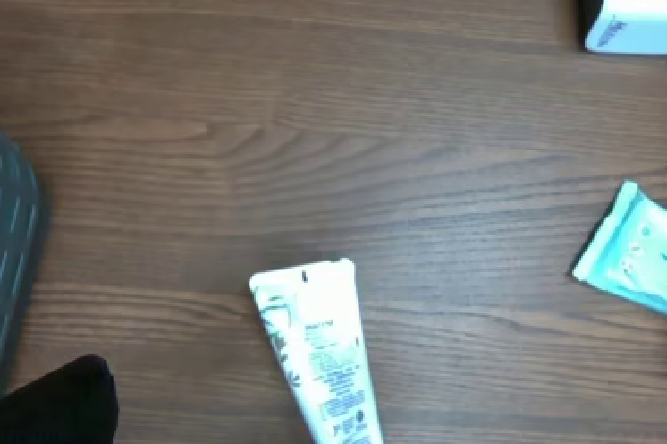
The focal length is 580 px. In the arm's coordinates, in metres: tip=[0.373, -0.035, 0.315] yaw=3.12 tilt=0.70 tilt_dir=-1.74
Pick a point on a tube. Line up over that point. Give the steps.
Tube: at (306, 292)
Where the gripper would land: (352, 340)
Gap right in the image ≈ -0.032 m
Gap up in the image ≈ 0.030 m
Image right, in the arm's axes = (cos(yaw), sin(yaw)) = (cos(3.12), sin(3.12)) = (-1.000, 0.022)
Image up, in the arm's axes = (-sin(yaw), cos(yaw)) = (-0.022, -1.000)
Move = gap right · image right + gap up · image up = -0.032 · (-1.000, 0.022) + 0.030 · (-0.022, -1.000) = (0.031, -0.031) m
New position = tip + move = (0.373, -0.035) + (0.031, -0.031) = (0.404, -0.066) m
Distance to move = √(0.031² + (-0.031)²) = 0.044 m
Already lined up (within 0.02 m)? 0.044 ≥ 0.02, so no
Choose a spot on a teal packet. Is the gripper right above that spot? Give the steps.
Teal packet: at (651, 262)
Where the gripper would land: (352, 340)
Gap right in the image ≈ 0.217 m
Gap up in the image ≈ 0.057 m
Image right, in the arm's axes = (cos(yaw), sin(yaw)) = (cos(3.12), sin(3.12)) = (-1.000, 0.022)
Image up, in the arm's axes = (-sin(yaw), cos(yaw)) = (-0.022, -1.000)
Move = gap right · image right + gap up · image up = 0.217 · (-1.000, 0.022) + 0.057 · (-0.022, -1.000) = (-0.218, -0.052) m
New position = tip + move = (0.373, -0.035) + (-0.218, -0.052) = (0.155, -0.087) m
Distance to move = √((-0.218)² + (-0.052)²) = 0.224 m
Lined up (within 0.02 m)? 0.224 ≥ 0.02, so no
